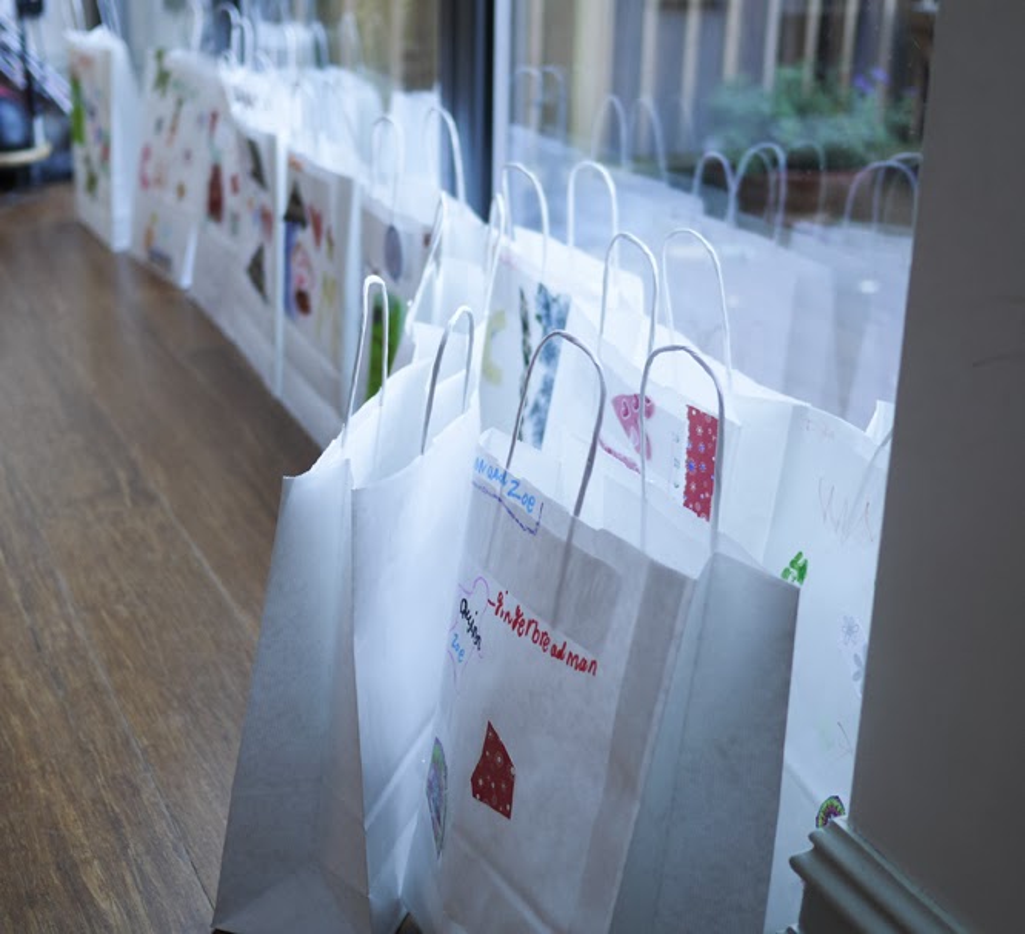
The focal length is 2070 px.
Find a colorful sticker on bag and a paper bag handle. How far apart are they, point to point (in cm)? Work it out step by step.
Colorful sticker on bag: pixel (545, 362), depth ≈ 141.0 cm
Paper bag handle: pixel (717, 446), depth ≈ 108.7 cm
Offset in the image plane ≈ 10.5 cm
Depth offset = 141.0 - 108.7 = 32.3 cm
Straight-line distance = sqrt(offset in the image plane^2 + depth offset^2) = sqrt(10.5^2 + 32.3^2) = 34.0 cm
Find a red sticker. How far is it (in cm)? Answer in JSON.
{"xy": [701, 460], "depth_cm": 123.5}
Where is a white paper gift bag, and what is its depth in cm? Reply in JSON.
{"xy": [320, 273], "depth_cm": 192.7}
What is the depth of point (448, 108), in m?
1.92
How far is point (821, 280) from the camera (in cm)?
144.2
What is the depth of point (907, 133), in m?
1.38
